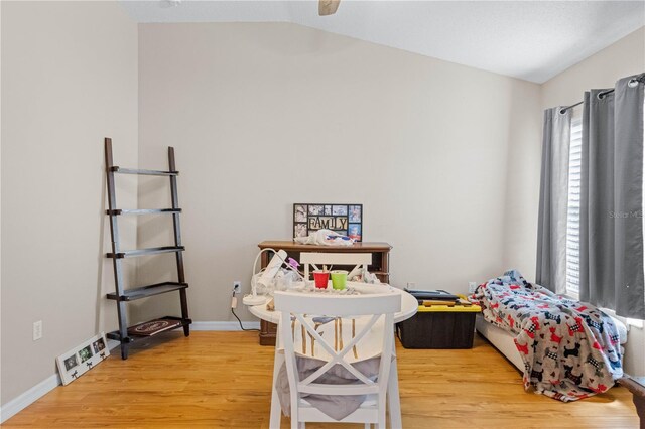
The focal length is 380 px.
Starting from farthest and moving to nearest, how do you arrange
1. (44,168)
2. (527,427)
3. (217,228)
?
(217,228)
(44,168)
(527,427)

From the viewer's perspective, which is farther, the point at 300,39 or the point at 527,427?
the point at 300,39

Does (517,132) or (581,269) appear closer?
(581,269)

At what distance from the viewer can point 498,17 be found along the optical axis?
2816 mm

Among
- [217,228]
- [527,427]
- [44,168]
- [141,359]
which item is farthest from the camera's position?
[217,228]

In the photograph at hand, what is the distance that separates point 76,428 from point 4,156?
153cm

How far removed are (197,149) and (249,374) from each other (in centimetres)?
212

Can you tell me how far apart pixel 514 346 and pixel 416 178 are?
1.66 m

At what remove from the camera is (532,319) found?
2.54 metres

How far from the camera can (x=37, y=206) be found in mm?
2363

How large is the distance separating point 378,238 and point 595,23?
2298 millimetres

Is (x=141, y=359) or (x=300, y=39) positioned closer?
(x=141, y=359)

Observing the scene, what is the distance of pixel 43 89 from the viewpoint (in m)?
2.42

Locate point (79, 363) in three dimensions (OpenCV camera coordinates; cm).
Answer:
(-170, 104, 266)

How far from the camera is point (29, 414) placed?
2.14m

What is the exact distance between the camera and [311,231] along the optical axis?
143 inches

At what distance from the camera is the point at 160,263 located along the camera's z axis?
12.0 feet

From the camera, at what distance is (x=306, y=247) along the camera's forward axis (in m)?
3.28

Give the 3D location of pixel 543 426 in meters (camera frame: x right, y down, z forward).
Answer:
(1.20, 1.15, 2.05)

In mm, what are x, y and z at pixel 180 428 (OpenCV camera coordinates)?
(-746, 1128, 1999)

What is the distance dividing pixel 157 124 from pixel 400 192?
2.42 metres

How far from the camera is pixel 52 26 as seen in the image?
2.50 meters

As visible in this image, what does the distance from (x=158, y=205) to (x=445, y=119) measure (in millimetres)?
2887
